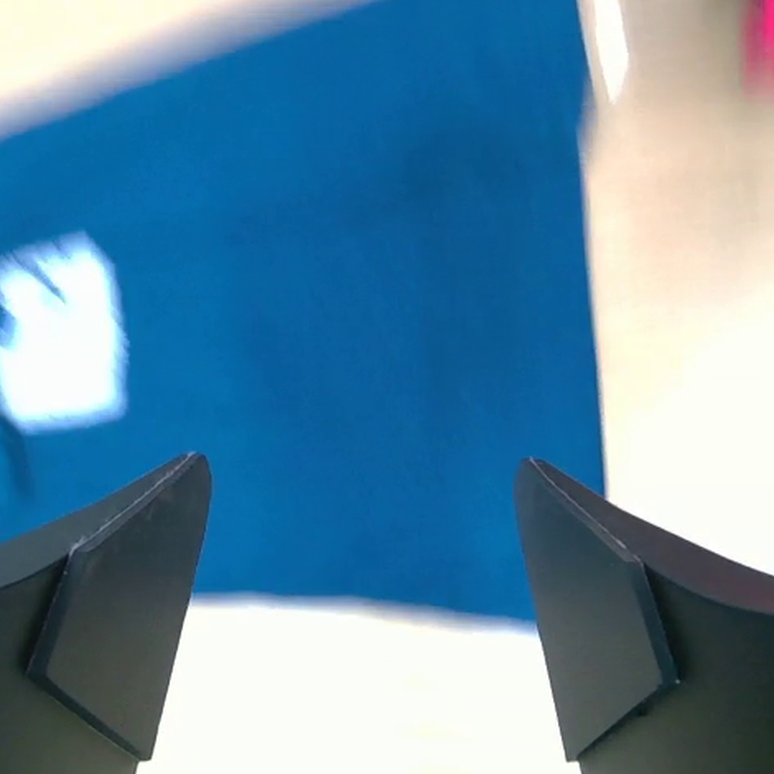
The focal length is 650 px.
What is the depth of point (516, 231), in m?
0.303
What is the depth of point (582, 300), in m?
0.296
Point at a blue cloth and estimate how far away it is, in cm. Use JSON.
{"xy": [336, 209], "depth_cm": 33.1}
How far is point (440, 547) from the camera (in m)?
0.327
